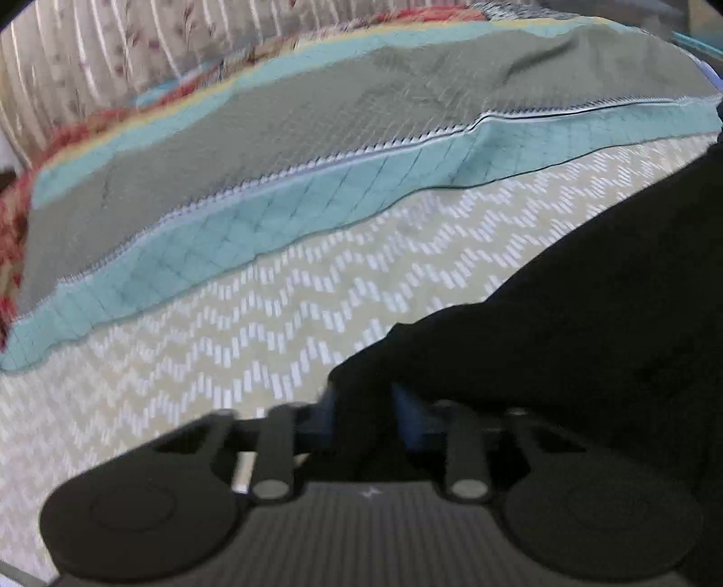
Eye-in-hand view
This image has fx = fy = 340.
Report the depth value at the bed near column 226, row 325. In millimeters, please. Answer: 225
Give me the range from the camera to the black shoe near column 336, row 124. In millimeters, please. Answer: No black shoe in view
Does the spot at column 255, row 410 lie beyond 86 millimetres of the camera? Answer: Yes
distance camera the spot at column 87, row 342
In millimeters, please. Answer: 262
